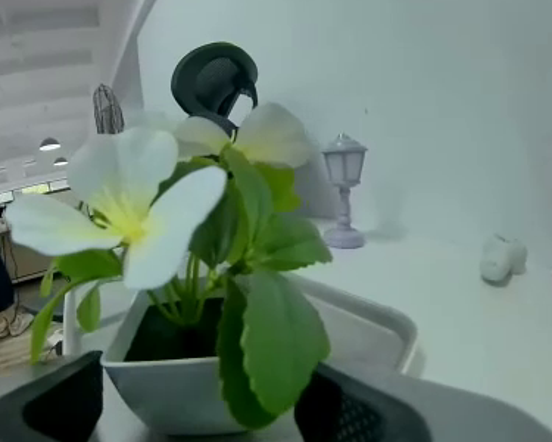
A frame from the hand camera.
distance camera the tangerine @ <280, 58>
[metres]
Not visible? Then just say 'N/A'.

N/A

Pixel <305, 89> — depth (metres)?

0.562m

